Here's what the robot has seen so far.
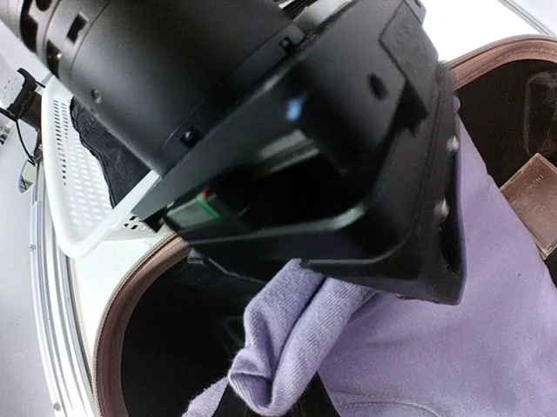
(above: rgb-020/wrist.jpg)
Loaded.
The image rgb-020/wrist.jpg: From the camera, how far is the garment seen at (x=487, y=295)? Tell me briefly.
It's roughly 5.7 in from the lens.
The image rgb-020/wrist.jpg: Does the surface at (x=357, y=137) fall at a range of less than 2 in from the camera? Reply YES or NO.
YES.
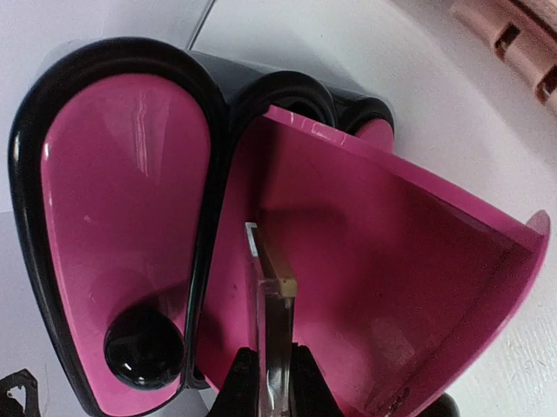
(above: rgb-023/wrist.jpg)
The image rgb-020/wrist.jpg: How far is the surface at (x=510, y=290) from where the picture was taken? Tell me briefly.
Approximately 5.6 in.
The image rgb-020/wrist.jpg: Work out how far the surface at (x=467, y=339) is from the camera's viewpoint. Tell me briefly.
I'd estimate 5.6 in.
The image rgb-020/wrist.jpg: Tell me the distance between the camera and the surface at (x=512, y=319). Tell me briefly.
The surface at (x=512, y=319) sits about 5.3 in away.
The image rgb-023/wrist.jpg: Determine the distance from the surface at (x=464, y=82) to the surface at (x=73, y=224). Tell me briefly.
About 7.3 in apart.
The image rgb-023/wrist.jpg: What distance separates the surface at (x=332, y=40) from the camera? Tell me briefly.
The surface at (x=332, y=40) sits about 7.5 in away.
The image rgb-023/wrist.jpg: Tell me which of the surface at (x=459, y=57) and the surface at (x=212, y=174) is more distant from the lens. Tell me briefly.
I'd go with the surface at (x=459, y=57).
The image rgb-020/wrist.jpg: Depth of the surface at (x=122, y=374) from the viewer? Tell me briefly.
About 6.1 in.
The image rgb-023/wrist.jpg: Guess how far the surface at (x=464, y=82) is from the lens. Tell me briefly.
Close to 5.2 in.
